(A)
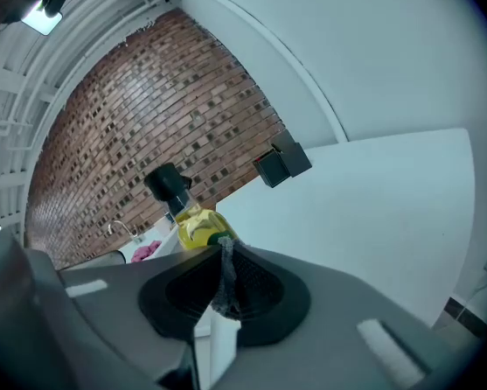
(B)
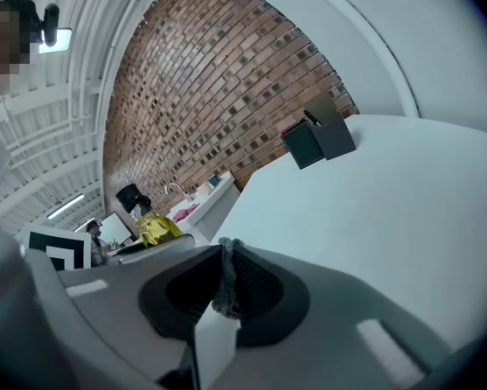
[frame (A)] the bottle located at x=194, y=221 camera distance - 11.5 centimetres
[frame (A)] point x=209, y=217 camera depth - 12.0 centimetres
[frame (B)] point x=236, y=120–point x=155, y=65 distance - 82.3 centimetres
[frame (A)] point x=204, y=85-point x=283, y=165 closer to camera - point x=283, y=165
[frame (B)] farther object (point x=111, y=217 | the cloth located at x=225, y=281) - point x=111, y=217
